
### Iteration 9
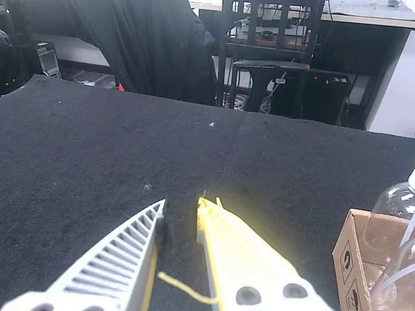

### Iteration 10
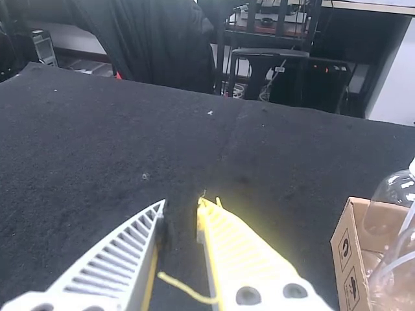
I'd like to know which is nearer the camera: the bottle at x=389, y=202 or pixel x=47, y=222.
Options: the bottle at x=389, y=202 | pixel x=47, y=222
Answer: the bottle at x=389, y=202
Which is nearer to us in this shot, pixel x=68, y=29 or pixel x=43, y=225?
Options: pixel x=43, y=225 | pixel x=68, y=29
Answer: pixel x=43, y=225
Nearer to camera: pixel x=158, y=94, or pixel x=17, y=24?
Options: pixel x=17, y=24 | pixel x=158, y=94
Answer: pixel x=158, y=94
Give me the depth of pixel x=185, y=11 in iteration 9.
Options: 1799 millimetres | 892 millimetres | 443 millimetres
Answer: 892 millimetres
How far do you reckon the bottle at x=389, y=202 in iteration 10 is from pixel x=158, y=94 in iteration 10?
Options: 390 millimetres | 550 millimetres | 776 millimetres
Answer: 390 millimetres
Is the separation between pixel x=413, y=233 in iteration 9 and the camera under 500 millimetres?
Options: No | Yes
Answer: Yes
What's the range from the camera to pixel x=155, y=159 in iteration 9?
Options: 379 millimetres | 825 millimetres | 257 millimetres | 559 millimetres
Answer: 379 millimetres
